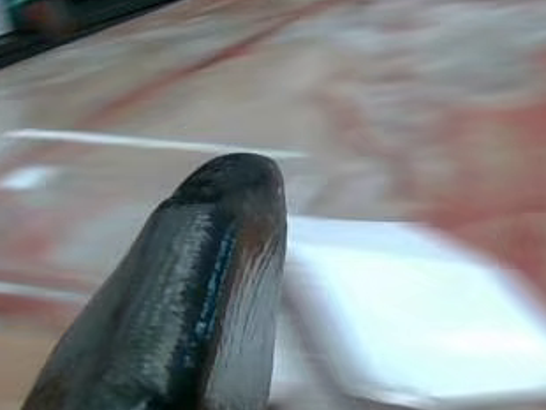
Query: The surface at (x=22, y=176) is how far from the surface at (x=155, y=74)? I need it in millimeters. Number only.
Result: 135
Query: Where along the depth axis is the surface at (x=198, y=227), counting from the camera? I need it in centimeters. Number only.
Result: 7.1
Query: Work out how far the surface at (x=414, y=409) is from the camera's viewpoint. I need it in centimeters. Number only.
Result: 15.3
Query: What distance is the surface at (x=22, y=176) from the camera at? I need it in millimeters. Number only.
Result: 352
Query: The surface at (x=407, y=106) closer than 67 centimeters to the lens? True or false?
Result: True.
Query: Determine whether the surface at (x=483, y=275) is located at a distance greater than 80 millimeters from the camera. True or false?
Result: True.
